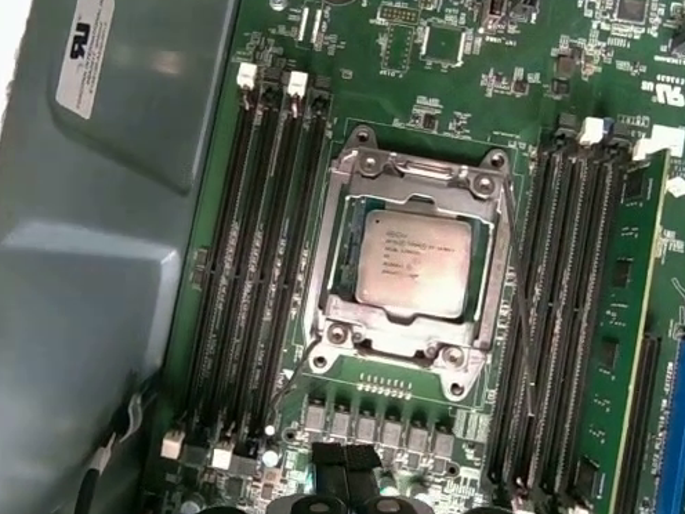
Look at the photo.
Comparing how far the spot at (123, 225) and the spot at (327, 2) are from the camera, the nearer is the spot at (123, 225).
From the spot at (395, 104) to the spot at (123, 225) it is 5 inches.
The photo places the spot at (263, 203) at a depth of 9 inches.
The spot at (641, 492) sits 9 inches from the camera.
